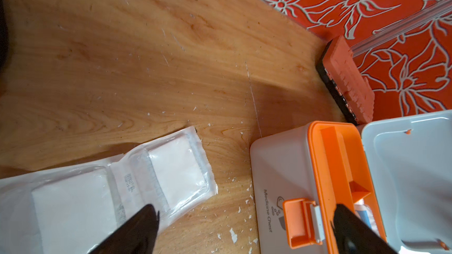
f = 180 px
The estimated depth of the lid at 429,161 from the camera is 30 cm.
The left-right offset of the lid at 429,161 with respect to the end effector is 32 cm to the right.
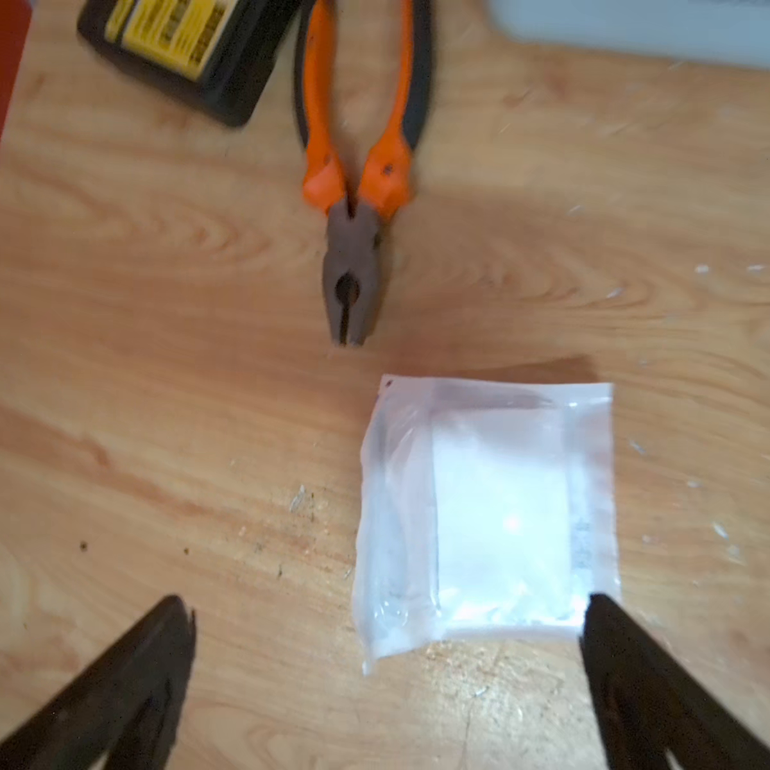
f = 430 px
The estimated depth of the black case at 228,89 from the camera is 19 cm.
The left-right offset of the black case at 228,89 with respect to the end effector is 7 cm to the left.
